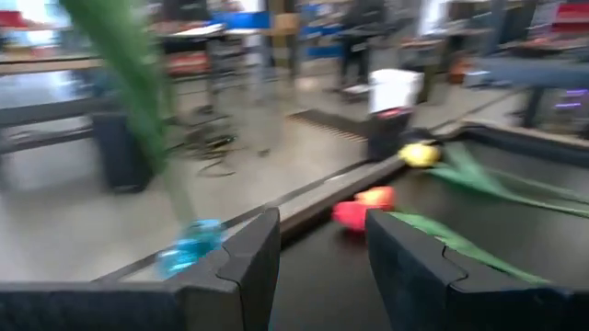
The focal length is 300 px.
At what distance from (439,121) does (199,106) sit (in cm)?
288.6

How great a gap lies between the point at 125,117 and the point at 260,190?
0.965 m

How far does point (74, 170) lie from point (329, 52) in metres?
3.780

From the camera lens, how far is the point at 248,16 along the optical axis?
354.2 centimetres

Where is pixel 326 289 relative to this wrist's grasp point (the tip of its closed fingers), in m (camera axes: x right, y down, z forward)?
(0.019, 0.102, 0.188)

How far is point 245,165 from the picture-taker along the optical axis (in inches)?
97.14

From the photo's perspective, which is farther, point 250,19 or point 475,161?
point 250,19

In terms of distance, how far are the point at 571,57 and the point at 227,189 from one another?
1.848m

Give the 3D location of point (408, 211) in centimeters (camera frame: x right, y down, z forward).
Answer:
(15.7, 6.1, 42.1)

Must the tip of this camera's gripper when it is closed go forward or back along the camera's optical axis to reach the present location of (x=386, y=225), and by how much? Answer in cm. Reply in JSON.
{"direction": "back", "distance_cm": 2.1}

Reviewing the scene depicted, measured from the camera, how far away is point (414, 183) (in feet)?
1.631

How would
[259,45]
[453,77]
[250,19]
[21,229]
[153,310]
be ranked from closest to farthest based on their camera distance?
[153,310]
[21,229]
[250,19]
[259,45]
[453,77]

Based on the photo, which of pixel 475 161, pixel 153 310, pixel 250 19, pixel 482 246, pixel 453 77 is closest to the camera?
pixel 153 310

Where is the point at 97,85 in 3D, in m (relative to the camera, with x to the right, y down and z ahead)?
(-1.690, -0.704, 2.495)

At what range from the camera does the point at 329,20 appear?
4223 mm

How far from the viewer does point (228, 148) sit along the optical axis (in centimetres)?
276.7

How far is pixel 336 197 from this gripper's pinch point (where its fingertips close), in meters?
0.321

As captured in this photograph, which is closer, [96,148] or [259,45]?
[96,148]

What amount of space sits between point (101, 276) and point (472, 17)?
583.5 centimetres

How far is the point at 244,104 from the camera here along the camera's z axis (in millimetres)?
4084

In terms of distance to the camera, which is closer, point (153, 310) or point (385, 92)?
point (153, 310)

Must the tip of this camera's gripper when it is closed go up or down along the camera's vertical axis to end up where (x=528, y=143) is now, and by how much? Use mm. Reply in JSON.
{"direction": "up", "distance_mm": 72}

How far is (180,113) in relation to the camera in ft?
11.054

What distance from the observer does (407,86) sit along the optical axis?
291.5 centimetres

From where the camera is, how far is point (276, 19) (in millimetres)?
3799

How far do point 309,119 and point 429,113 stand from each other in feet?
5.142

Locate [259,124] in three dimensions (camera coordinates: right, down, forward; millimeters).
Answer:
(-430, -494, 3374)
